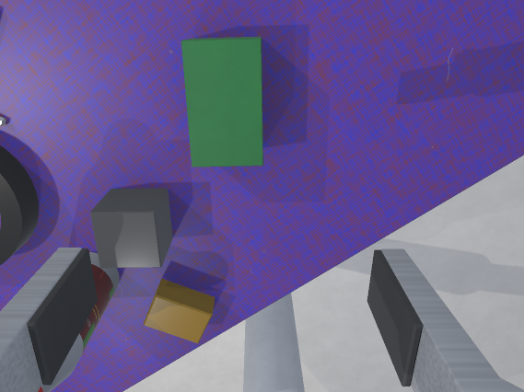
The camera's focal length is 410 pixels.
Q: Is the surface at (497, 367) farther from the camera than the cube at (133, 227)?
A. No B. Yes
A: B. Yes
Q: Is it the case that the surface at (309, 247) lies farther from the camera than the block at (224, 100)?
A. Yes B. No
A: A. Yes
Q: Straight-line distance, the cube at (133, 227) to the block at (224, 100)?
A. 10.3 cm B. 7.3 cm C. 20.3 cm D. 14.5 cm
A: A. 10.3 cm
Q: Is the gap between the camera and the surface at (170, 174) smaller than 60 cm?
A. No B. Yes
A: B. Yes
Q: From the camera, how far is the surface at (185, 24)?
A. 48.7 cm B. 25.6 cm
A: B. 25.6 cm
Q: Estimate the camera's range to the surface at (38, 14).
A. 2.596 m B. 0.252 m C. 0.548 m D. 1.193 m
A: B. 0.252 m
